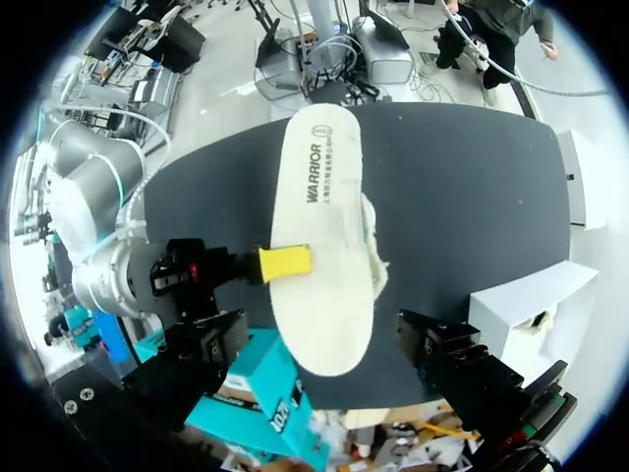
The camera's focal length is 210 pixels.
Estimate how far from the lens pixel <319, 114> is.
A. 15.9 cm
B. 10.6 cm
A
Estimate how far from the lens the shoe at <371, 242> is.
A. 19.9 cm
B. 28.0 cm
B
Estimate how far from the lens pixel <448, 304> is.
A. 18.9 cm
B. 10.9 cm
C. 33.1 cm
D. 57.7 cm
C
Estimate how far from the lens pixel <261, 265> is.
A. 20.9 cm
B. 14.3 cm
B
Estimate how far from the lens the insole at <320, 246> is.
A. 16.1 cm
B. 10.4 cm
A
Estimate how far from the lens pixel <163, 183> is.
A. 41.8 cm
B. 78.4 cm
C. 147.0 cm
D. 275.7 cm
A
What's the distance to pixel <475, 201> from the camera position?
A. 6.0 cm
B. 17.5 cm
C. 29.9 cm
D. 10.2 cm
C
